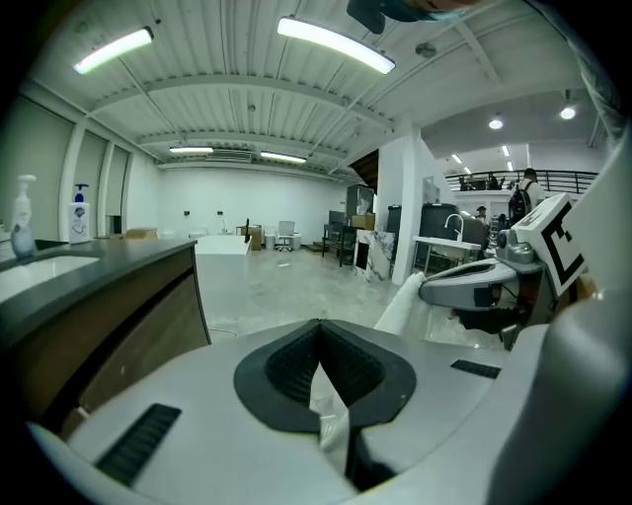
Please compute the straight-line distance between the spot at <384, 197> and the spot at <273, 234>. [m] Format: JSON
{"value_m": 3.39}
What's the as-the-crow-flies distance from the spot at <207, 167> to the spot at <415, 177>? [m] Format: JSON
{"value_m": 5.43}
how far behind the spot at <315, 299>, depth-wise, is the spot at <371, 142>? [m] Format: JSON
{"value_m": 1.03}
